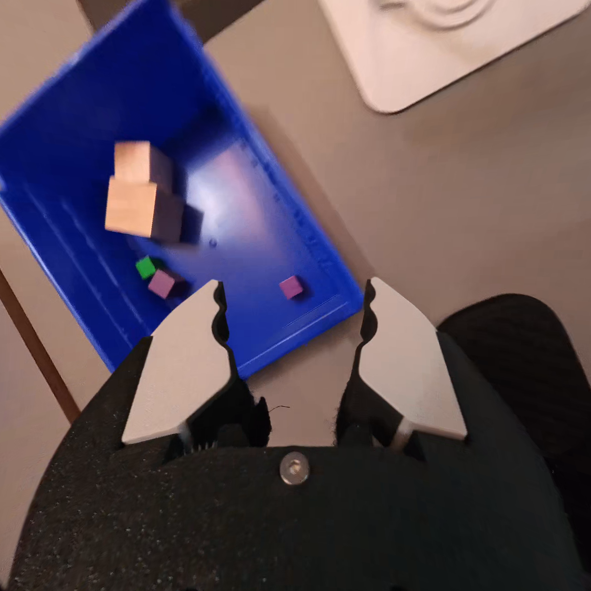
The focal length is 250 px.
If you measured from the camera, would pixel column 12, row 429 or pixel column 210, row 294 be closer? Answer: pixel column 210, row 294
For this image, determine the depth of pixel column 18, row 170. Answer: approx. 9.1 inches
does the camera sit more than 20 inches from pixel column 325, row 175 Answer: no
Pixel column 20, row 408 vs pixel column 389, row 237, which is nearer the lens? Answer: pixel column 389, row 237
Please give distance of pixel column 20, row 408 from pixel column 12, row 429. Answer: approx. 1.4 inches
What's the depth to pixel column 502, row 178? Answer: approx. 10.1 inches
